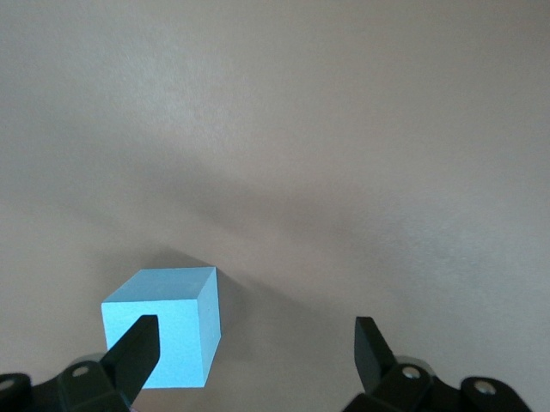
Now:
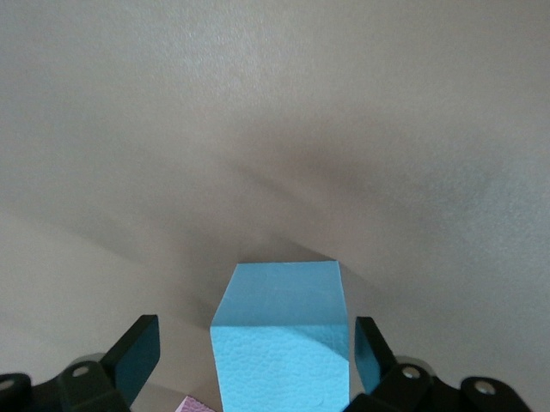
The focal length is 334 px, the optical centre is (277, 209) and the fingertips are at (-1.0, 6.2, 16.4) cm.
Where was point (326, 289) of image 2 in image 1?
[194, 281]
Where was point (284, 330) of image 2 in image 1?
[153, 304]
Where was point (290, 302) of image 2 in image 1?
[166, 289]
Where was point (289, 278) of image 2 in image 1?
[173, 277]
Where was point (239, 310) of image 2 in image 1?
[126, 294]
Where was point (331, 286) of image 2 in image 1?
[200, 279]
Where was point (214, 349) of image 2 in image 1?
[104, 320]
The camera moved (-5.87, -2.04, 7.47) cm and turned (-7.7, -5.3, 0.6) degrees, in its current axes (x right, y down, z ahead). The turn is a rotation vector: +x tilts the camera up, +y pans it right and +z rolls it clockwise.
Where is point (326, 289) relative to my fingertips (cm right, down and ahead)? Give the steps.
Match in image 1: (194, 281)
Lens distortion: small
With the camera's turn undone = (194, 281) rotated by (7.7, 5.3, -0.6) degrees = (228, 235)
Parallax in x = 228 - 326 = -98 px
Pixels from centre = 228 - 277 = -49 px
Depth = (focal length · move right - pixels from centre · move ahead) / parallax = (334 · (-5.87) - (-49) · 7.47) / (-98) = (-1960.58 - (-366.03)) / (-98) = -1594.55 / (-98) = 16.3 cm
Right of the camera = (x - centre x) · depth / focal length = (326 - 277) · 16.3 / 334 = 2.4 cm
Down from the camera = (y - centre y) · depth / focal length = (289 - 209) · 16.3 / 334 = 3.9 cm
From the fingertips = (right, down, depth) - fingertips = (2.4, 3.9, 16.3) - (-1.0, 6.2, 16.4) = (3.4, -2.3, -0.1) cm
Between the fingers? no
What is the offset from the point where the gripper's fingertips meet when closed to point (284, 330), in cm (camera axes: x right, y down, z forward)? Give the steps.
Match in image 1: (153, 304)
Lens distortion: small
With the camera's turn undone = (153, 304) rotated by (7.7, 5.3, -0.6) degrees = (191, 256)
Parallax in x = 191 - 284 = -93 px
Pixels from centre = 191 - 277 = -86 px
Depth = (focal length · move right - pixels from centre · move ahead) / parallax = (334 · (-5.87) - (-86) · 7.47) / (-93) = (-1960.58 - (-642.42)) / (-93) = -1318.16 / (-93) = 14.2 cm
Right of the camera = (x - centre x) · depth / focal length = (284 - 277) · 14.2 / 334 = 0.3 cm
Down from the camera = (y - centre y) · depth / focal length = (330 - 209) · 14.2 / 334 = 5.1 cm
From the fingertips = (right, down, depth) - fingertips = (0.3, 5.1, 14.2) - (-1.0, 6.2, 16.4) = (1.3, -1.1, -2.2) cm
Between the fingers? maybe
